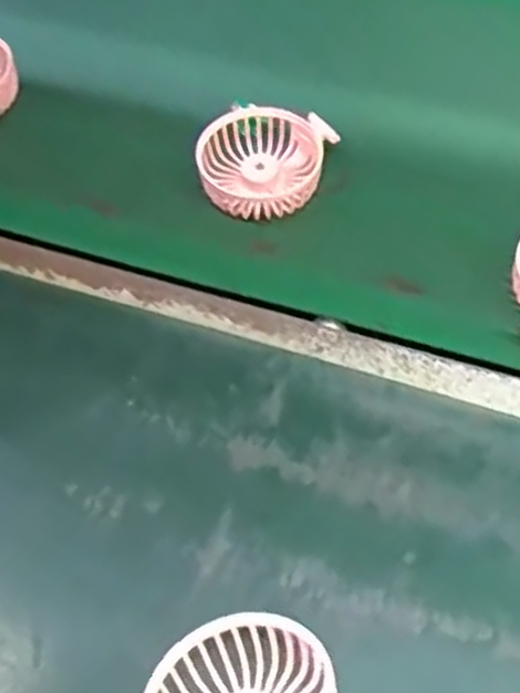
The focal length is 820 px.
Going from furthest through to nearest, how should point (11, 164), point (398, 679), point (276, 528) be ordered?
point (11, 164) > point (276, 528) > point (398, 679)

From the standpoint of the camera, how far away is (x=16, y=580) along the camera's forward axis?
17.67 inches

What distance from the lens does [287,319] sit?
53.6cm

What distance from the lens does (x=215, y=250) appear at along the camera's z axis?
73.9 centimetres

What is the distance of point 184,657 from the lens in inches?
15.82

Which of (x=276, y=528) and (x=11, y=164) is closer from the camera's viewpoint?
(x=276, y=528)

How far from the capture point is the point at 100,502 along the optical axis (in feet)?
1.54

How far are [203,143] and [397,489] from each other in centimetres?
28.9

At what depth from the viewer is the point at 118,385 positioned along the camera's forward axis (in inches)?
19.96

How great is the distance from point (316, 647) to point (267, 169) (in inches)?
13.39

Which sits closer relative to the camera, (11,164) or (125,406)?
(125,406)

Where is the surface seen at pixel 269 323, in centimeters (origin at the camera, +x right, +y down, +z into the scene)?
(0.6, -1.5, 53.5)

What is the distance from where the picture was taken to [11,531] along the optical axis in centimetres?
46.3

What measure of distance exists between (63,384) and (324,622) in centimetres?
21.2

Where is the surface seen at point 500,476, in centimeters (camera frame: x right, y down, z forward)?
(13.9, 7.5, 46.7)

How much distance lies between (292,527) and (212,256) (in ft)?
1.12

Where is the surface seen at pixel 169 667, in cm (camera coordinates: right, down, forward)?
(-4.4, 15.6, 39.9)

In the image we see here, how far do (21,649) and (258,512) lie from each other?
144 millimetres

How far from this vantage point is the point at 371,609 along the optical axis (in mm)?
434

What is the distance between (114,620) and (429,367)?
240mm

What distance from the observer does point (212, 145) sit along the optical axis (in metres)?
0.60

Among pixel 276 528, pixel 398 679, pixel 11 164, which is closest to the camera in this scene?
pixel 398 679
